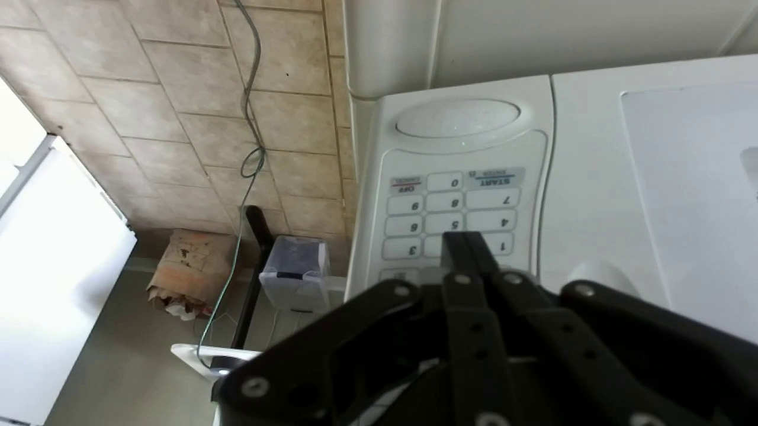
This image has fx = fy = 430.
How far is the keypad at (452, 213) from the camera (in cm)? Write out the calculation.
Physical size ≈ 5.9 cm
Edge pixels: (386, 217), (515, 211)
Size in pixels = √((515 − 386)² + (217 − 211)²) = 129 px
Distance = focal length × physical size / size in pixels = 430 × 5.9 / 129 = 19.7 cm
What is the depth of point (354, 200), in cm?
204.0
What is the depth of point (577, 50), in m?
0.24
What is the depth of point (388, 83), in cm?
26.8
